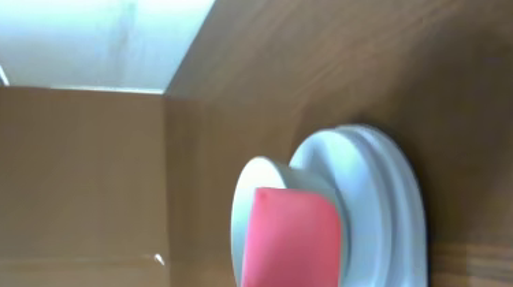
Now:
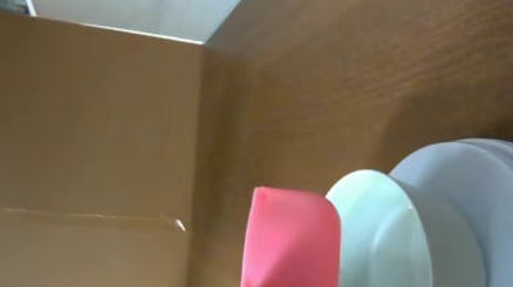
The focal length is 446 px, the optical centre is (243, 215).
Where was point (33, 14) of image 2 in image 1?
[7, 84]
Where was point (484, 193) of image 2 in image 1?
[339, 162]
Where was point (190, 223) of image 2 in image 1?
[168, 256]
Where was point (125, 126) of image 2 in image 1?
[99, 174]
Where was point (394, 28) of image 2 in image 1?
[291, 55]
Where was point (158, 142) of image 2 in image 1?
[131, 186]
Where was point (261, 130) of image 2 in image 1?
[214, 158]
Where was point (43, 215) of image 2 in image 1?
[29, 264]
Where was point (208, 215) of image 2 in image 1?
[183, 245]
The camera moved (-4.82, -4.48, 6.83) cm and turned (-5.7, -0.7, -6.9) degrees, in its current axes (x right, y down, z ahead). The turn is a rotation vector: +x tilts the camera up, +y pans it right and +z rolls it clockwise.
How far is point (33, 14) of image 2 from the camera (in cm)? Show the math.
Same point in image 1: (7, 84)
Lens distortion: small
Without the rotation = (7, 84) rotated by (5.7, 0.7, 6.9) degrees = (26, 7)
Disparity in x = 26 - 33 = -7 px, too small to triangulate
Depth by eye ≈ 89.5 cm
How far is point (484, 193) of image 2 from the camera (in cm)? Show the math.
Same point in image 1: (339, 162)
Lens distortion: small
Without the rotation = (339, 162) rotated by (5.7, 0.7, 6.9) degrees = (355, 129)
Disparity in x = 355 - 484 = -129 px
Pixels from centre = 355 - 243 = 112 px
Depth = (focal length * move right - pixels from centre * move ahead) / disparity = (446 * (-4.82) - 112 * 6.83) / (-129) = (-2149.72 - 764.96) / (-129) = -2914.68 / (-129) = 22.6 cm
